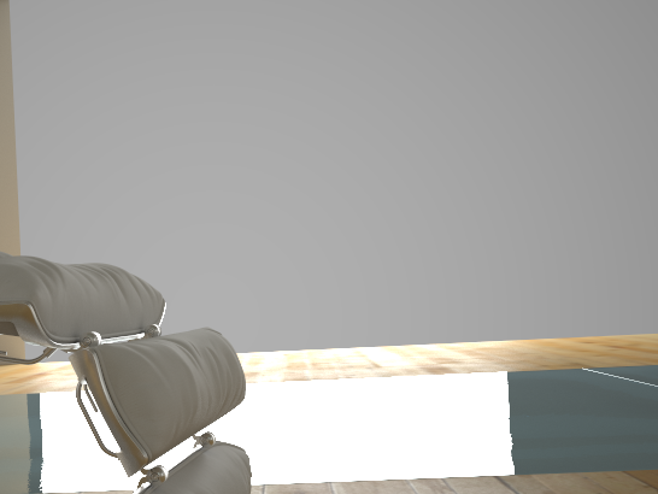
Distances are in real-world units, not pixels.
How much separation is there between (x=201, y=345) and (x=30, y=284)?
1.05 ft

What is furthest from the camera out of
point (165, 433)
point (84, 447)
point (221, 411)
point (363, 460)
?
point (84, 447)

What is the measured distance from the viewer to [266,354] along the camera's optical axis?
260 inches

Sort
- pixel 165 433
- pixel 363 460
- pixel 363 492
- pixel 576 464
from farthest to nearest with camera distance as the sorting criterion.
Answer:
1. pixel 363 460
2. pixel 576 464
3. pixel 363 492
4. pixel 165 433

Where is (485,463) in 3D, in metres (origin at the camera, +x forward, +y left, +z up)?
(2.09, -0.30, -0.42)

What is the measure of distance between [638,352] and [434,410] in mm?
2478

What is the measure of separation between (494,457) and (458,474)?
0.21m

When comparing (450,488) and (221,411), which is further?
(450,488)

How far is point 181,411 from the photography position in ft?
3.44

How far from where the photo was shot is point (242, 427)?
9.31 ft

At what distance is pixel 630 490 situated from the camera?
69.7 inches

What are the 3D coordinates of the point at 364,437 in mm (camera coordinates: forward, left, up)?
(2529, -82, -450)

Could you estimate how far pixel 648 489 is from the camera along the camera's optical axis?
5.82 ft

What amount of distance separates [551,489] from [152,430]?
1.00 m

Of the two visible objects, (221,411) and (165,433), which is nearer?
(165,433)

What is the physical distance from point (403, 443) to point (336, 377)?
81.3 inches

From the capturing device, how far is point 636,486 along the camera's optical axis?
5.94 ft

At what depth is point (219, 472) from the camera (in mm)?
1325

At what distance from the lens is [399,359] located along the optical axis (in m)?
5.51

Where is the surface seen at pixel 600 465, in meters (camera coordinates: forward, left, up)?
(2.02, -0.50, -0.40)

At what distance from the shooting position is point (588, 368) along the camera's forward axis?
14.4 ft

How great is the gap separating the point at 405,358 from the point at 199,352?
4403mm

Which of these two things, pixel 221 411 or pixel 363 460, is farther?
pixel 363 460
